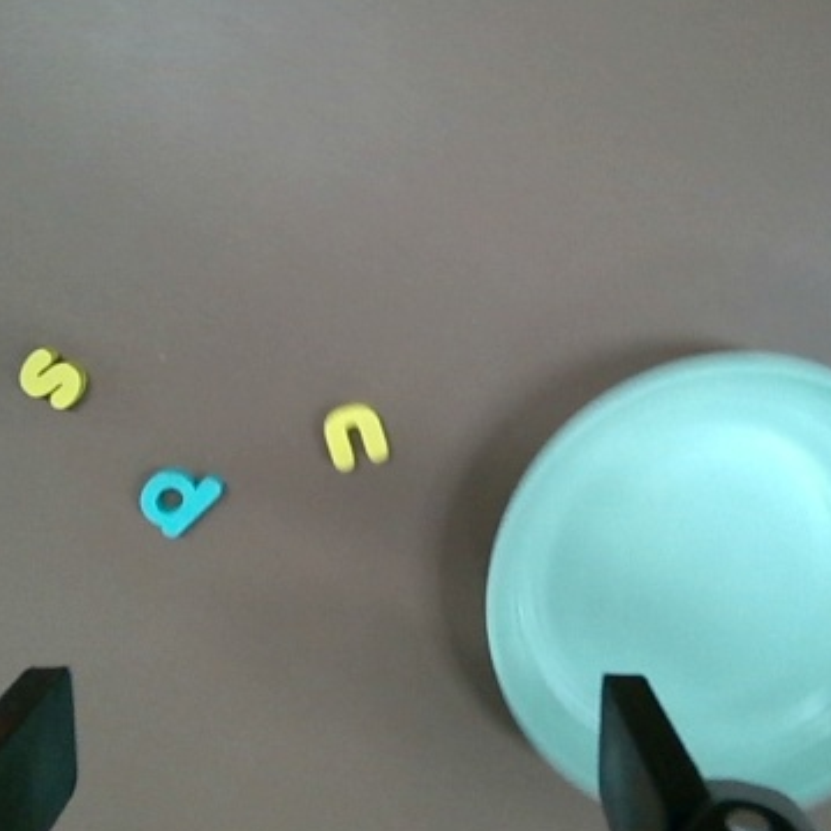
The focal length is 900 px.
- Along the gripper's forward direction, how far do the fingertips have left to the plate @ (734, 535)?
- 21.3cm
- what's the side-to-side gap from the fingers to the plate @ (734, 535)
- 15.4cm right
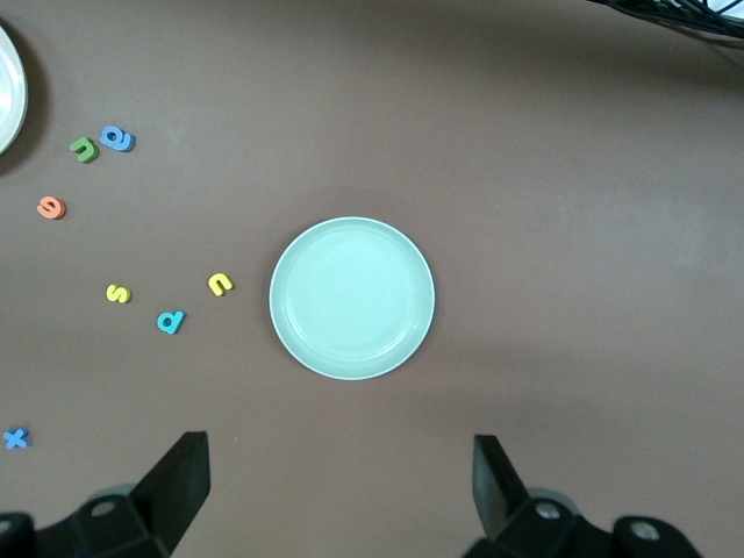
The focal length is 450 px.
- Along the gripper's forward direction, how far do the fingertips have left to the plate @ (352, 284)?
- 40.1cm
